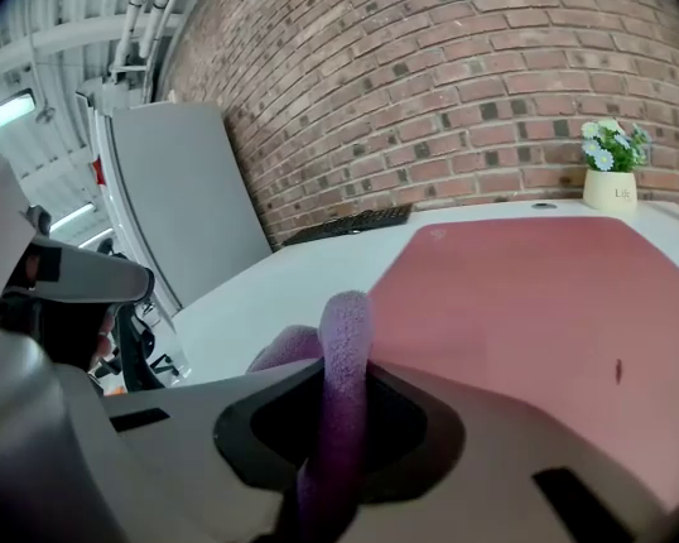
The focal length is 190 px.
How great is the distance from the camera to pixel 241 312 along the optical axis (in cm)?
30.5

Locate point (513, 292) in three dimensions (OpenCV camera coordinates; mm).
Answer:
(164, 21, 142)

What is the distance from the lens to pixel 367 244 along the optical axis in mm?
399

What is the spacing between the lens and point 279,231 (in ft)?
3.121

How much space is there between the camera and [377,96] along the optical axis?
41.2 cm

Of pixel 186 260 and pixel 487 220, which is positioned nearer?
pixel 487 220

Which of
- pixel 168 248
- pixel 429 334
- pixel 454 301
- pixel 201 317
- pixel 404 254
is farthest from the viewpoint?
pixel 168 248

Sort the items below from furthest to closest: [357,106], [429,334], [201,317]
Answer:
[357,106]
[201,317]
[429,334]

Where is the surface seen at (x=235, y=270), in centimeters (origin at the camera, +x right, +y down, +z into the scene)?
(-46.2, 0.0, 79.0)

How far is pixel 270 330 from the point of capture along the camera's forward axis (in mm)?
232

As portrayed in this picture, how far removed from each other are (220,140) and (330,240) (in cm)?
73.7

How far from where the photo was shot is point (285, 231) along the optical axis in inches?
36.26

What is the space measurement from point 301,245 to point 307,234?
55mm

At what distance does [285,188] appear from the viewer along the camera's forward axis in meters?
0.775

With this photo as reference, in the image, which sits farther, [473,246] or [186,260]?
[186,260]

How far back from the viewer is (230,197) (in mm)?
755

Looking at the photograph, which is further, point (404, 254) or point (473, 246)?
point (404, 254)

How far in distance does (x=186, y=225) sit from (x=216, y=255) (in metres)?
0.172

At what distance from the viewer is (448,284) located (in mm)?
191

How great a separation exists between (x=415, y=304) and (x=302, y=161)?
0.696 m

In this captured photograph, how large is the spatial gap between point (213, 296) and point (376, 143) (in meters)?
0.619

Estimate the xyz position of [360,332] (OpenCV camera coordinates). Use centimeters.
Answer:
(1.1, 3.3, 10.1)

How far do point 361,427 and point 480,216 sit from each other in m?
0.429
